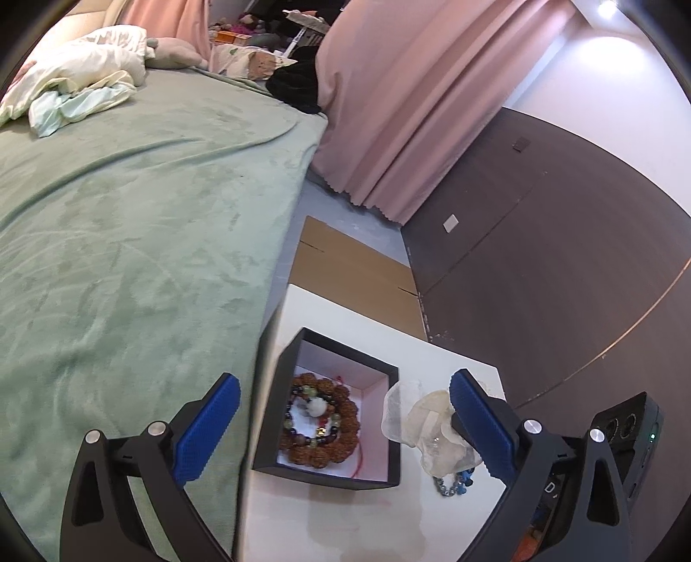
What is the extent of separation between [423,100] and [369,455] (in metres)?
1.565

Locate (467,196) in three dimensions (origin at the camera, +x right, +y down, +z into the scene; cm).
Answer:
(66.7, -54.2, 126.8)

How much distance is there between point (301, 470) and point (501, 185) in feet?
4.490

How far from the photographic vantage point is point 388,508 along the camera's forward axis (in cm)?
20.0

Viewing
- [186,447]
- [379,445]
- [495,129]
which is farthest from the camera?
[495,129]

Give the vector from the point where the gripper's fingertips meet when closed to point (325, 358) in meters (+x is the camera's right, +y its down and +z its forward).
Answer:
(-0.018, 0.022, 0.110)

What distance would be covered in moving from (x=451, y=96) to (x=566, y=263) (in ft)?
3.533

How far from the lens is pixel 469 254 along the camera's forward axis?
1.138 m

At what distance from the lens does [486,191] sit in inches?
45.00

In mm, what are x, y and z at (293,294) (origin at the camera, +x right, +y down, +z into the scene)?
(-62, -3, 317)

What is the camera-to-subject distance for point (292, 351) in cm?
21.0

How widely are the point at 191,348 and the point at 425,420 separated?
0.202 metres

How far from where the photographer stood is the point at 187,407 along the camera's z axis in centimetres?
7.7

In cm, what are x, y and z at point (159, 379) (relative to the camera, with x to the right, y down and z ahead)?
(-15.4, 6.9, 17.3)

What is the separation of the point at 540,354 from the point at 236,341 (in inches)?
33.58

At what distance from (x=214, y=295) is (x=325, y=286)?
2.664 ft

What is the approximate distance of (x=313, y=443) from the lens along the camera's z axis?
0.641ft

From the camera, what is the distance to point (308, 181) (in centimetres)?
156.9

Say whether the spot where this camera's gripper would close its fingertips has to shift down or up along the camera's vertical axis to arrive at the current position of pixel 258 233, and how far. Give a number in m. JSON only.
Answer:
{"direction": "up", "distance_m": 0.126}

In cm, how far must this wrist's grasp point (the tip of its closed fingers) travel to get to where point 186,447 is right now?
8.5

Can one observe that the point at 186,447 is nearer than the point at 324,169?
Yes

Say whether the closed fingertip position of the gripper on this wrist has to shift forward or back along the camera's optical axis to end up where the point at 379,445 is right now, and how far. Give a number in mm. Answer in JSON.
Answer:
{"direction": "forward", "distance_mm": 78}

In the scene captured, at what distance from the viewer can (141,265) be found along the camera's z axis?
0.715 feet

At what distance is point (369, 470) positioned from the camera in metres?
0.201

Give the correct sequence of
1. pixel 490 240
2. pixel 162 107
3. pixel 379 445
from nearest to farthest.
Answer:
1. pixel 379 445
2. pixel 162 107
3. pixel 490 240

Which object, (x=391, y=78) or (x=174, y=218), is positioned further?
(x=391, y=78)

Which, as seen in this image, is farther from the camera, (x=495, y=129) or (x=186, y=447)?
(x=495, y=129)
